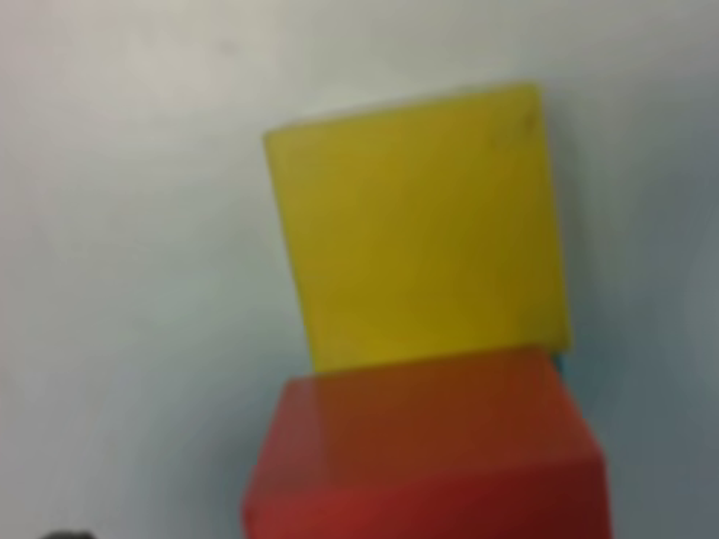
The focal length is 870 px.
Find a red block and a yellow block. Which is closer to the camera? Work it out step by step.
Red block: at (433, 523), depth ≈ 10.0 cm
Yellow block: at (419, 225), depth ≈ 13.2 cm
Depths: 10.0 < 13.2
Answer: red block
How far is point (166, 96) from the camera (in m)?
0.163
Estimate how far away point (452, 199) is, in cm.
13.2
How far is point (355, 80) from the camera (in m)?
0.163
